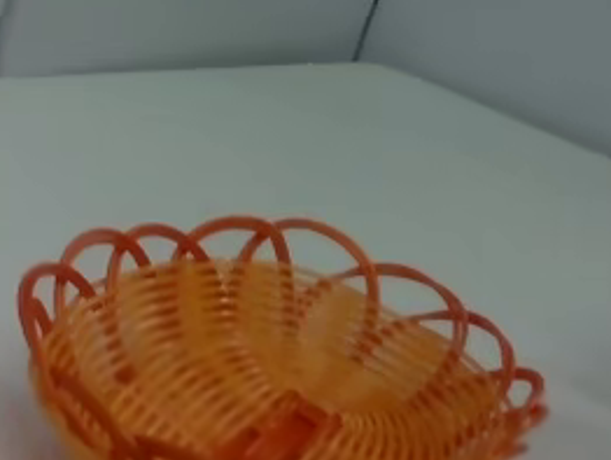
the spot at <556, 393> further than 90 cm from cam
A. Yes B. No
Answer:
B
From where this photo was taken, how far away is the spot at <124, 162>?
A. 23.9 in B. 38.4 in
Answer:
A
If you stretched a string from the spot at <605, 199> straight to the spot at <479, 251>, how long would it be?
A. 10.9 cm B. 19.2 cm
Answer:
B
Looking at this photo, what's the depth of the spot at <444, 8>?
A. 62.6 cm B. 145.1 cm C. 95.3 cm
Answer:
C
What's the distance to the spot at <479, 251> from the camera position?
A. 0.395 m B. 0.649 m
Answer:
B
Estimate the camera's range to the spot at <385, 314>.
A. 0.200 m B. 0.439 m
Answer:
B
